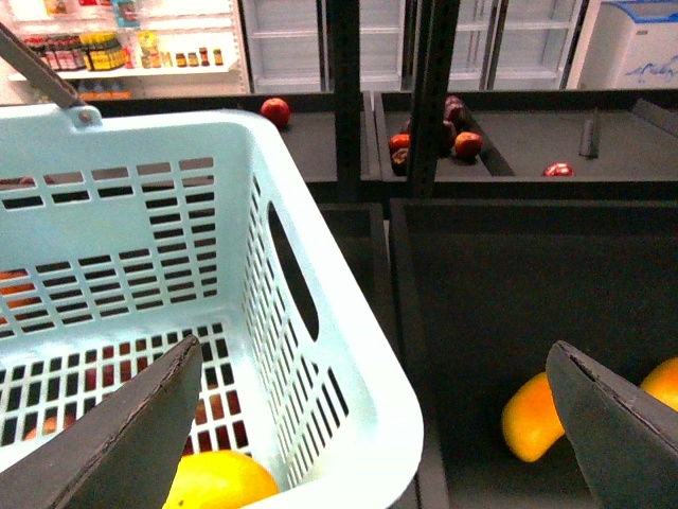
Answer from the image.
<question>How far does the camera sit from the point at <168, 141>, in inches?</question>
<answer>About 11.2in from the camera.</answer>
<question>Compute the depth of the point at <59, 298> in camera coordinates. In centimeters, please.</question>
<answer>About 33.6cm from the camera.</answer>
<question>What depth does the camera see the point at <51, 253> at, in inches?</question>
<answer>12.0in, roughly.</answer>
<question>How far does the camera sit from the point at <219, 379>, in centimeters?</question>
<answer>That's 33.7cm.</answer>
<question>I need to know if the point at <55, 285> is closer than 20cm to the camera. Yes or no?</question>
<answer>No.</answer>
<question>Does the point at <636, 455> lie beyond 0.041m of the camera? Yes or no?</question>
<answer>Yes.</answer>
